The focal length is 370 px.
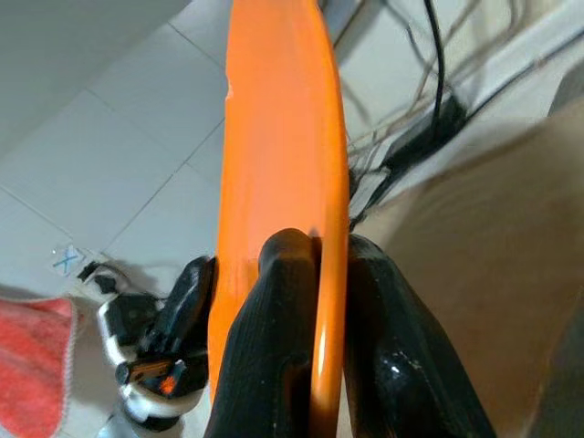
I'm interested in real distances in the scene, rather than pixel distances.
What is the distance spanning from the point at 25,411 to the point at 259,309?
776 millimetres

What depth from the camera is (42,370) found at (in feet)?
2.128

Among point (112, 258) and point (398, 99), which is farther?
point (112, 258)

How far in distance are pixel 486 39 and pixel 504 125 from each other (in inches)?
4.40

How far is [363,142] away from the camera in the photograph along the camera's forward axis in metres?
0.648

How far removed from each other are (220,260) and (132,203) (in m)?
0.601

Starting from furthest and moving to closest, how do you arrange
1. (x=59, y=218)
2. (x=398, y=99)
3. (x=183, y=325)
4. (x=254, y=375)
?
(x=59, y=218), (x=398, y=99), (x=183, y=325), (x=254, y=375)

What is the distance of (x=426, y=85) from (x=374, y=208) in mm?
178

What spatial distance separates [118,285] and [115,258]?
55 mm

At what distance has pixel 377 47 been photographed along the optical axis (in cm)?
48.8

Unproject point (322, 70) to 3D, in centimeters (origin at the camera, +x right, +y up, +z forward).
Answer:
(0.7, 3.0, 7.6)

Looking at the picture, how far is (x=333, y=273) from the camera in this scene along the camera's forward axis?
0.213 ft

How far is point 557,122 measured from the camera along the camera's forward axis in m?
0.279

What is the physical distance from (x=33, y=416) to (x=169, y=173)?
0.501m

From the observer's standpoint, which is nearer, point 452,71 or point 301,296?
point 301,296

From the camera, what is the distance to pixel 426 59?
45.8 cm

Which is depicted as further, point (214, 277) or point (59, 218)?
point (59, 218)

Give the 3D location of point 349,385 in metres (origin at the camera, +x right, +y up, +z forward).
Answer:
(0.010, -0.031, 0.066)

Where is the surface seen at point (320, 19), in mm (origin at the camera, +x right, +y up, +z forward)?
(7, 44, 83)

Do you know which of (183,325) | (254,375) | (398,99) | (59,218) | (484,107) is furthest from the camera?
(59,218)

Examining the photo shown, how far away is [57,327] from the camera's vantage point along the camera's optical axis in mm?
681

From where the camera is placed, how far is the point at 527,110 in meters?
0.349

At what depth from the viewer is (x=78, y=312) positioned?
28.33 inches
